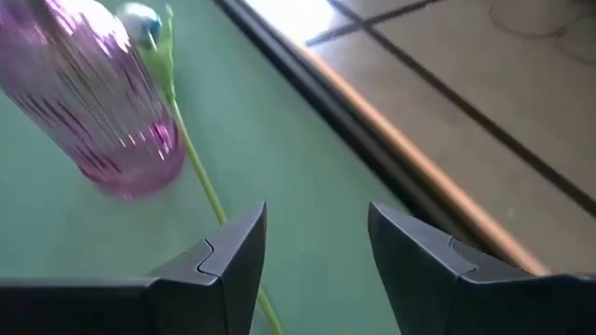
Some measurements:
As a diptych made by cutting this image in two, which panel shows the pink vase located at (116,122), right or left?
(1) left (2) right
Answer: 1
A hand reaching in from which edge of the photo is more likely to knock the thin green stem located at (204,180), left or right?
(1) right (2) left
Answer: 2
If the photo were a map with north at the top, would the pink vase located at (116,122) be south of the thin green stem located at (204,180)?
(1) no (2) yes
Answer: 1
